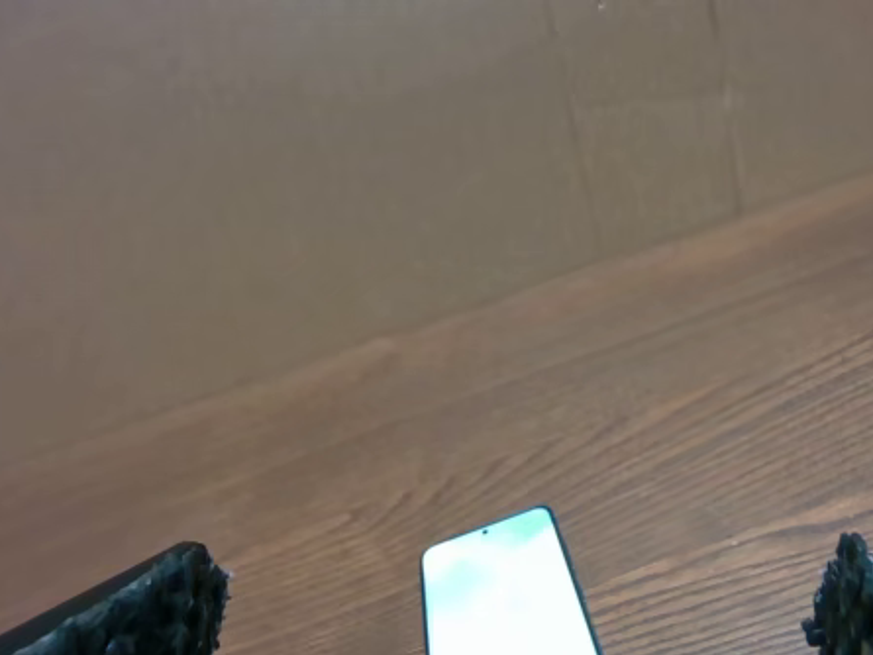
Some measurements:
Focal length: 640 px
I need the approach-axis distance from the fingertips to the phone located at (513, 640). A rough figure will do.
13cm
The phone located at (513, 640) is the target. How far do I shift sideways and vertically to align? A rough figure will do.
left by 1cm; down by 17cm
